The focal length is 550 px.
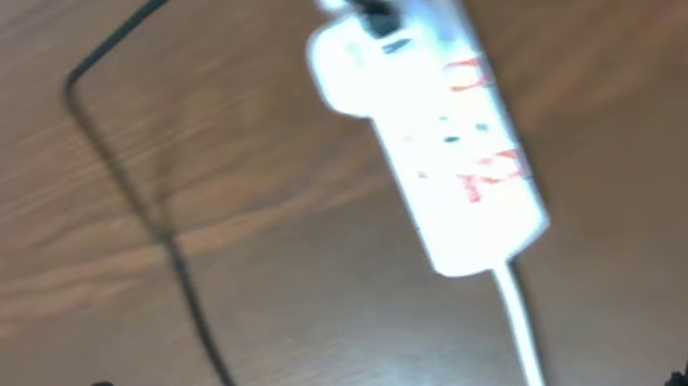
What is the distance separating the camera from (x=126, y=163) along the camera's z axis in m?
0.394

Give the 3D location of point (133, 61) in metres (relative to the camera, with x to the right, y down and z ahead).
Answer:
(-0.145, -0.091, 0.394)

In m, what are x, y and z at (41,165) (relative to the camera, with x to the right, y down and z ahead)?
(-0.218, -0.020, 0.415)

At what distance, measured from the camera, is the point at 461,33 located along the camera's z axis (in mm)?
309

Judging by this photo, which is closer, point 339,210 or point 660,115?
point 660,115

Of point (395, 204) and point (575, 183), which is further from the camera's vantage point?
point (395, 204)

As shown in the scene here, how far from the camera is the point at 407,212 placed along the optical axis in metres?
0.338

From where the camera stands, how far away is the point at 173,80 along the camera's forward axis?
0.384 metres

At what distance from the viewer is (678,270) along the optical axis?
294 millimetres

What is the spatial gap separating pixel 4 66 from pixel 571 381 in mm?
449

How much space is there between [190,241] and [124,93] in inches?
4.48

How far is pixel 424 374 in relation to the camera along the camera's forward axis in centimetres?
33.4

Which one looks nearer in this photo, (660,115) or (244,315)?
(660,115)

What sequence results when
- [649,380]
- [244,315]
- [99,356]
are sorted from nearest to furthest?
1. [649,380]
2. [244,315]
3. [99,356]

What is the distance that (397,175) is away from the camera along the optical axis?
1.114 ft

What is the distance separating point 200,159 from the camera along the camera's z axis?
37.8 centimetres

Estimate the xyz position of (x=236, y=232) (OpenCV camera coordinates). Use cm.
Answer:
(-7.0, 2.7, 37.1)

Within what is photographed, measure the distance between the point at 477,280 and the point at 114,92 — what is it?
279mm

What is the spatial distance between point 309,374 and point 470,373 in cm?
10.3

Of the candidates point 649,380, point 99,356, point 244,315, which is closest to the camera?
point 649,380

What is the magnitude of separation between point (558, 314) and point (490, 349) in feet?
0.149

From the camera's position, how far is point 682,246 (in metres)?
0.294

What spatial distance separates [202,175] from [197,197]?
15mm
